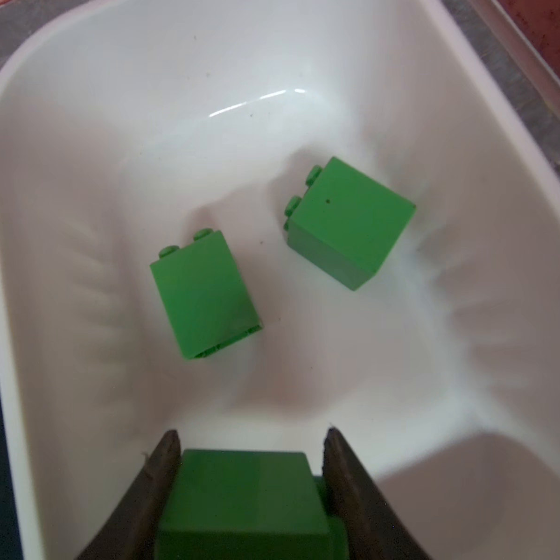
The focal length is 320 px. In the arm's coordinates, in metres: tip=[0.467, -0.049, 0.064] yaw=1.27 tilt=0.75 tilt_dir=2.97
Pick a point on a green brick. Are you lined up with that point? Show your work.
Green brick: pixel (245, 500)
Going straight down, the gripper lands at: (243, 451)
Gap right in the picture: about 0.003 m
Gap up in the picture: about -0.004 m
Picture right, in the arm's axes = (cos(yaw), sin(yaw)) = (cos(1.27), sin(1.27)) = (0.296, 0.955)
Picture up, in the arm's axes = (-sin(yaw), cos(yaw)) = (-0.955, 0.296)
Move = gap right * picture right + gap up * picture up = 0.003 * (0.296, 0.955) + (-0.004) * (-0.955, 0.296) = (0.005, 0.002) m
Goal = tip + move = (0.467, -0.049) + (0.005, 0.002) = (0.472, -0.047) m
Length of the move = sqrt(0.005^2 + 0.002^2) = 0.005 m
Lined up (within 0.02 m)? 0.005 < 0.02, so yes
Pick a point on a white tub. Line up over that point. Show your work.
White tub: pixel (56, 145)
Going straight down, the gripper lands at: (243, 451)
Gap right in the picture: about -0.077 m
Gap up in the picture: about 0.107 m
Picture right, in the arm's axes = (cos(yaw), sin(yaw)) = (cos(1.27), sin(1.27)) = (0.296, 0.955)
Picture up, in the arm's axes = (-sin(yaw), cos(yaw)) = (-0.955, 0.296)
Move = gap right * picture right + gap up * picture up = -0.077 * (0.296, 0.955) + 0.107 * (-0.955, 0.296) = (-0.125, -0.042) m
Goal = tip + move = (0.467, -0.049) + (-0.125, -0.042) = (0.342, -0.091) m
Length of the move = sqrt((-0.125)^2 + (-0.042)^2) = 0.132 m
Already lined up (within 0.02 m)? 0.132 >= 0.02, so no
